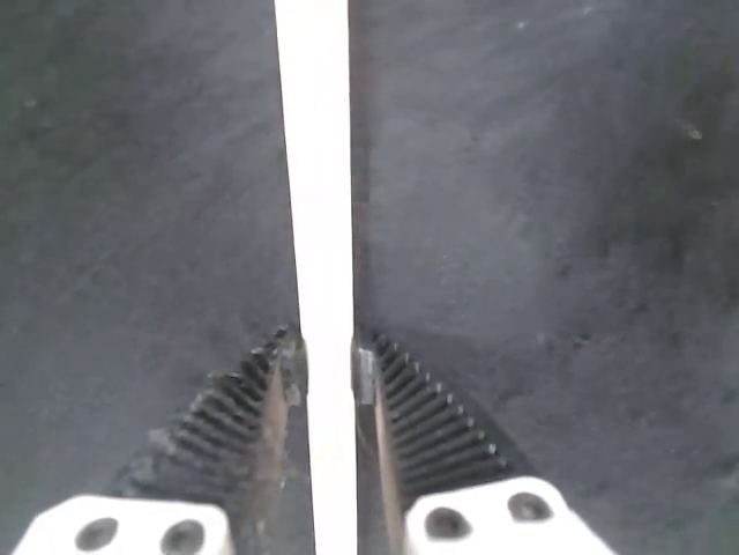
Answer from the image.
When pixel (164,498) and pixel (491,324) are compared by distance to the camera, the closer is pixel (164,498).
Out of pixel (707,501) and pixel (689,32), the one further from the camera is pixel (707,501).
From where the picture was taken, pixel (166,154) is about 4.2 inches away.
